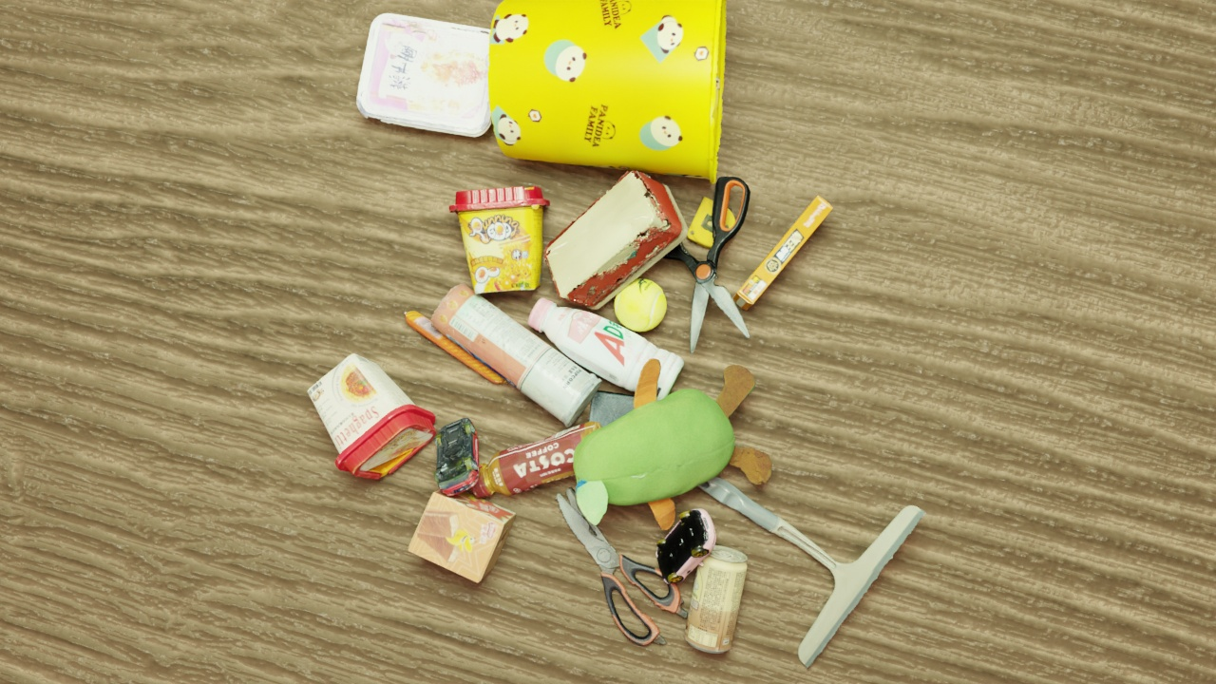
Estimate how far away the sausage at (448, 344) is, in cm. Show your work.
Edge pixels: (406, 311), (497, 384)
Real size ≈ 14.8 cm
Size in the image = √((497 − 406)² + (384 − 311)²) = 117 px
Focal length ≈ 870 px
Depth = focal length × real size ÷ size in the image = 870 × 14.8 ÷ 117 = 110.1 cm
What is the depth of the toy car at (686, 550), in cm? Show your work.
Edge pixels: (709, 515), (661, 575)
Real size ≈ 9.2 cm
Size in the image = √((709 − 661)² + (575 − 515)²) = 77 px
Depth = focal length × real size ÷ size in the image = 870 × 9.2 ÷ 77 = 103.9 cm
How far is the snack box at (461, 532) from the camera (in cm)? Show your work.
Edge pixels: (421, 514), (500, 550)
Real size ≈ 10.5 cm
Size in the image = √((500 − 421)² + (550 − 514)²) = 87 px
Depth = focal length × real size ÷ size in the image = 870 × 10.5 ÷ 87 = 105.0 cm
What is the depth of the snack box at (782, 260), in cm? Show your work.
Edge pixels: (826, 200), (738, 305)
Real size ≈ 16.9 cm
Size in the image = √((826 − 738)² + (305 − 200)²) = 137 px
Depth = focal length × real size ÷ size in the image = 870 × 16.9 ÷ 137 = 107.3 cm
